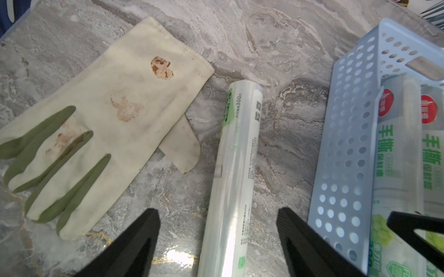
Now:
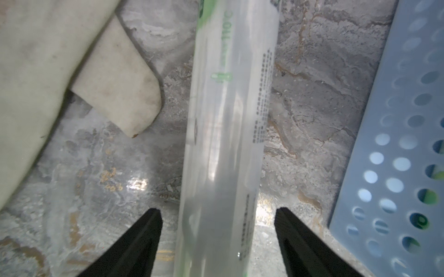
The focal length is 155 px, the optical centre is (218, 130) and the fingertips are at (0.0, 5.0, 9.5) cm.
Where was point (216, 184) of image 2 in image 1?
[230, 197]
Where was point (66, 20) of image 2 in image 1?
[165, 117]
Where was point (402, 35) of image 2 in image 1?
[334, 127]
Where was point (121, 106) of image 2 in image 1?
[181, 157]
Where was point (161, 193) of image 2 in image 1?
[193, 211]
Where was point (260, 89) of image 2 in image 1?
[251, 154]
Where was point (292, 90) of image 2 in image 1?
[271, 154]
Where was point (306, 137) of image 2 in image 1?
[281, 183]
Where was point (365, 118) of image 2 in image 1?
[317, 174]
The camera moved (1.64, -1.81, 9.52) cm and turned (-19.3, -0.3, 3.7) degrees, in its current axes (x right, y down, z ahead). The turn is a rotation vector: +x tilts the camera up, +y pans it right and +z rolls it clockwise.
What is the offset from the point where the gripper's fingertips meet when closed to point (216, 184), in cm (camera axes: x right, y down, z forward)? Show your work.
In image 1: (230, 197)
Lens distortion: small, but non-square pixels can throw off triangulation
Depth by eye ~ 7.7 cm
Right of the camera ~ -0.1 cm
Down from the camera ~ 2.5 cm
From the fingertips = (right, down, depth) - fingertips = (-0.1, 2.5, 7.7) - (0.0, 5.0, 9.5) = (-0.1, -2.5, -1.8) cm
Between the fingers? no
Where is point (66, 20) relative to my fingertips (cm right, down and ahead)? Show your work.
In image 1: (165, 117)
Lens distortion: small
Corrected for the turn = (165, 117) rotated by (19.3, 0.3, -3.7) degrees = (159, 65)
Disparity in x = 159 - 66 = 93 px
Pixels from centre = 159 - 218 = -59 px
Depth = (focal length * move right - pixels from centre * move ahead) / disparity = (155 * 1.64 - (-59) * 9.52) / 93 = (254.2 - (-561.68)) / 93 = 815.88 / 93 = 8.8 cm
Right of the camera ~ -8.6 cm
Down from the camera ~ -5.8 cm
From the fingertips = (right, down, depth) - fingertips = (-8.6, -5.8, 8.8) - (0.0, 5.0, 9.5) = (-8.6, -10.8, -0.7) cm
Between the fingers? no
